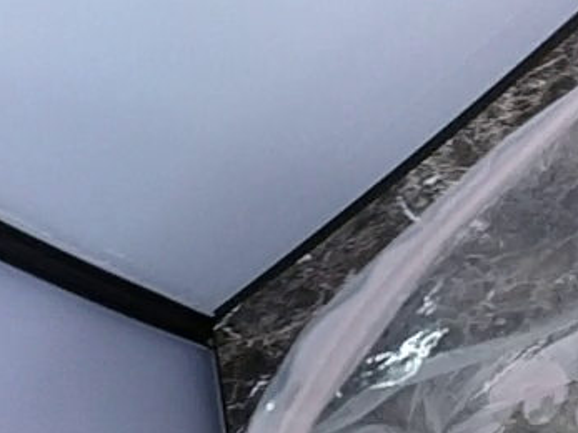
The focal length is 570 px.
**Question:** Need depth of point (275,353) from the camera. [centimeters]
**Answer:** Somewhere near 60.1 cm.

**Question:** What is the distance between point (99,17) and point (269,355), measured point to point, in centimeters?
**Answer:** The distance is about 38.3 cm.

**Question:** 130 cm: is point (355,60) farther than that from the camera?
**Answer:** no

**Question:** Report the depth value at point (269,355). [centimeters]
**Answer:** 60.7 cm, roughly.

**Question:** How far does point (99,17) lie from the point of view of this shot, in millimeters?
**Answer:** About 440 mm.

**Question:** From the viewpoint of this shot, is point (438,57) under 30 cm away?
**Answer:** no

